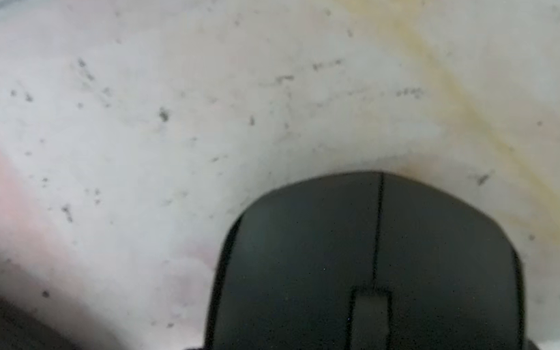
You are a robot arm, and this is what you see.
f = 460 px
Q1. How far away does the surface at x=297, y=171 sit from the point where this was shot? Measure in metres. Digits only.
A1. 0.092

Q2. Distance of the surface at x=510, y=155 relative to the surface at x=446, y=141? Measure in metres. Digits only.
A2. 0.012

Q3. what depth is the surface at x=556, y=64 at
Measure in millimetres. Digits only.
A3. 73

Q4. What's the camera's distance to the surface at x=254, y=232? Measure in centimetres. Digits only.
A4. 8.6

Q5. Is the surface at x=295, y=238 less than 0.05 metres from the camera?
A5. No

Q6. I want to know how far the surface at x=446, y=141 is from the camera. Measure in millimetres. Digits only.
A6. 83

